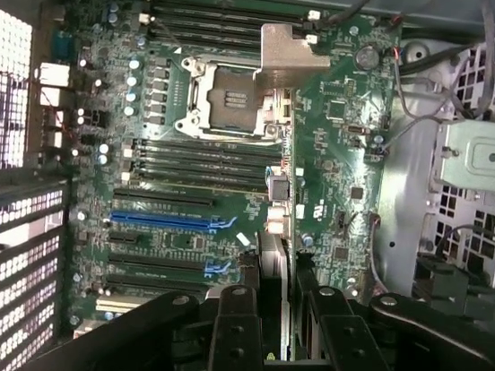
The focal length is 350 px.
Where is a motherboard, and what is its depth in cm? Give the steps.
Location: (195, 164)
Edge pixels: (69, 152), (381, 179)
Size in the image = √((381 − 69)² + (179 − 152)²) = 313 px
Real size ≈ 27.8 cm
Depth = focal length × real size ÷ size in the image = 350 × 27.8 ÷ 313 = 31.1 cm
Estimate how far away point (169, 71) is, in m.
0.312
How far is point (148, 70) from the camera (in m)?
0.312
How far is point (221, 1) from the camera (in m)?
0.309
